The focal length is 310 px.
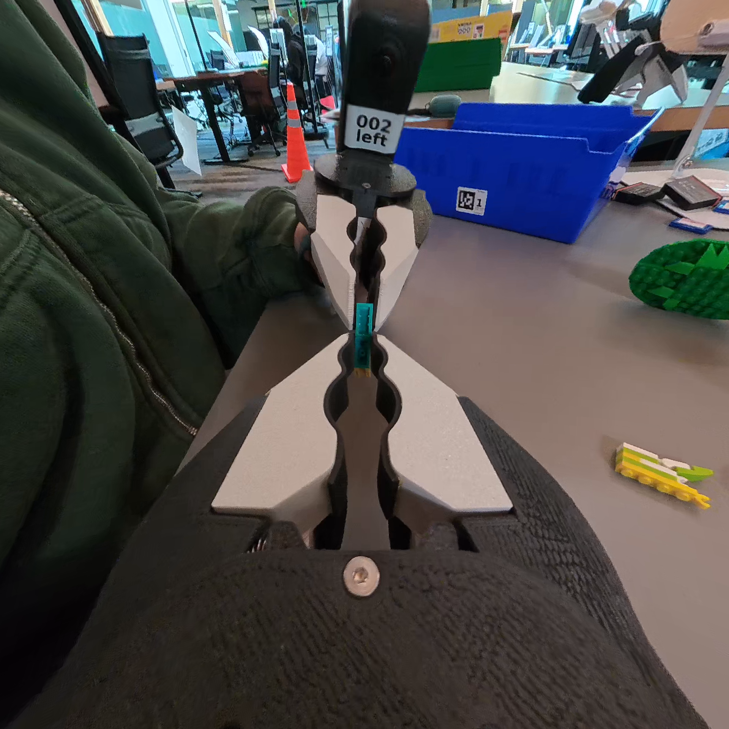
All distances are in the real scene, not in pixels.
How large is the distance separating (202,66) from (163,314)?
6.477 metres

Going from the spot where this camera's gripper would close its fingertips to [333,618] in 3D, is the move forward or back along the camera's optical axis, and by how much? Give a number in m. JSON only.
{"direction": "back", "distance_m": 0.108}

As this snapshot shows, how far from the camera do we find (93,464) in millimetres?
158

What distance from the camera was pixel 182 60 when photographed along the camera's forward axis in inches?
179.67

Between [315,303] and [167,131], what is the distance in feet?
9.707

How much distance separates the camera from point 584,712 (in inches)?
1.48

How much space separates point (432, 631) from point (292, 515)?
3.4 cm

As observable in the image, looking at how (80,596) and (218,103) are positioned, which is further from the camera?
(218,103)

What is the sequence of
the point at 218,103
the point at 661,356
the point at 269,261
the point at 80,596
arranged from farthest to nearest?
the point at 218,103 → the point at 269,261 → the point at 661,356 → the point at 80,596

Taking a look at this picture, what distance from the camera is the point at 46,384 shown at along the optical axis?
13.4cm

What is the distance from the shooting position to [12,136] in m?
0.156

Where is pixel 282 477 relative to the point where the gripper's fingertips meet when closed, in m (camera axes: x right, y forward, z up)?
(-0.019, -0.082, -0.040)

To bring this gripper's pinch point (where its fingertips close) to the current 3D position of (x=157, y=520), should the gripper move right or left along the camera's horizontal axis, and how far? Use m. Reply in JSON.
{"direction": "left", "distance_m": 0.042}

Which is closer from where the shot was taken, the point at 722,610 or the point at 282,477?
the point at 282,477

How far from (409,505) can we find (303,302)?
0.899 feet

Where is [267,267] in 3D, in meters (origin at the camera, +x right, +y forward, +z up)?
(-0.097, 0.307, 0.097)

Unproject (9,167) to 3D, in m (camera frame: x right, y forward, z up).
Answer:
(-0.171, 0.147, 0.095)

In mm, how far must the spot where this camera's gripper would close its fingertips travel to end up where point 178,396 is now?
169

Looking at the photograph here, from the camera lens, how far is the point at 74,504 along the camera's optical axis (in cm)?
15.2

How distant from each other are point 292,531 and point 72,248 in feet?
0.671

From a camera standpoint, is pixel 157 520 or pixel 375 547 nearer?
pixel 157 520

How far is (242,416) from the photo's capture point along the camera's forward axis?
0.088 meters

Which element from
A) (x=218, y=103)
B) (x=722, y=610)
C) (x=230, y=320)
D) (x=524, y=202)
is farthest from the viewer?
(x=218, y=103)

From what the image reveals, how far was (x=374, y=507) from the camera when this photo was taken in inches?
6.62

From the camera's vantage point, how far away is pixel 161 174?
8.849ft

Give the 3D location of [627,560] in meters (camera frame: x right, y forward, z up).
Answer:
(0.124, 0.145, -0.093)

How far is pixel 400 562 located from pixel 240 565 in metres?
0.027
